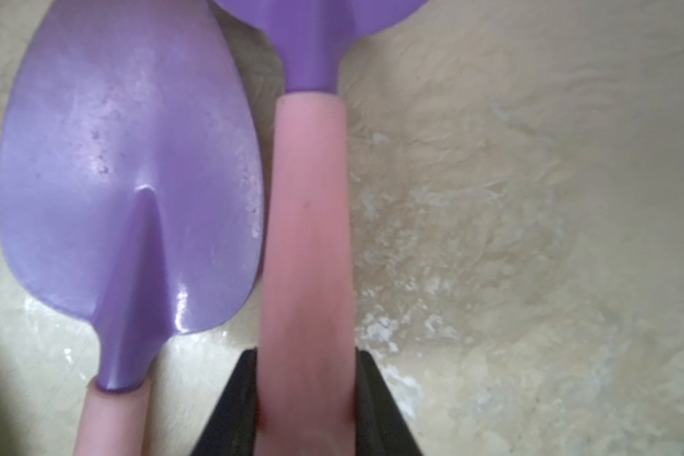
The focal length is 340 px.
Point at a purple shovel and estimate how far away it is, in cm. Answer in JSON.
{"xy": [129, 195], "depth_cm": 9.9}
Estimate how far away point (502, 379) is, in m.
0.122
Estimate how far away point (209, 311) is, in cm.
10.8
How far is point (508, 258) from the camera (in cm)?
11.6
